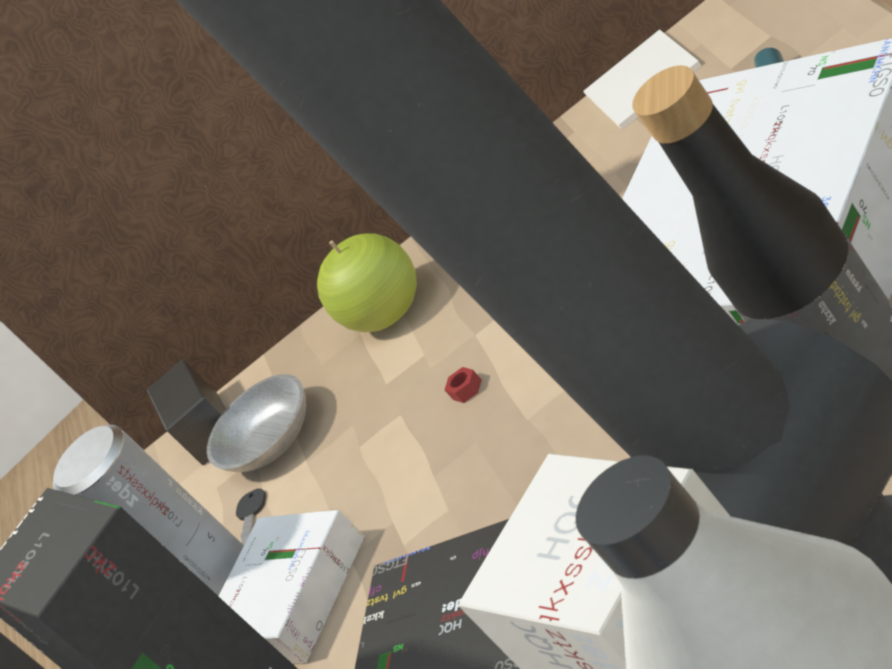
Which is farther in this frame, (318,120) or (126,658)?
(126,658)

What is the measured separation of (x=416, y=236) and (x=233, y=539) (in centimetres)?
50.2

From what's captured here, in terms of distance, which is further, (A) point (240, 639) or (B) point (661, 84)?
(A) point (240, 639)

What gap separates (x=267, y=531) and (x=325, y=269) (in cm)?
19.7

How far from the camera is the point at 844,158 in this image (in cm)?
97.8

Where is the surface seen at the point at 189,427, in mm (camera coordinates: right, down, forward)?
(-174, 63, 1256)

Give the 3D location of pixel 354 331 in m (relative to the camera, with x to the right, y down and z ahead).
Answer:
(-0.063, -0.002, 1.276)

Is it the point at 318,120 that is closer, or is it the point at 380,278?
the point at 318,120

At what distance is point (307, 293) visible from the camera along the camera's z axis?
140.9 cm

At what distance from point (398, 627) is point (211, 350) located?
1.503 ft

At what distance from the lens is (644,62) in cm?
128.1

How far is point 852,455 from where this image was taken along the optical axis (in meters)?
0.729

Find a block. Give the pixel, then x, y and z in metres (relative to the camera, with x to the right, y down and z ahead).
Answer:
[187,408], at (-0.174, 0.050, 1.253)

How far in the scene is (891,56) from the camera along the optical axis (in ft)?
3.329

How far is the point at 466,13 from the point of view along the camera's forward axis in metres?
1.343

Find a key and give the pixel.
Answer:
[250,510]

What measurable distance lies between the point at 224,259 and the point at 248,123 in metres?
0.108

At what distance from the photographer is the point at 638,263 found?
68.8 cm

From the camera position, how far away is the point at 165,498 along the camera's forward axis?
1.098 m
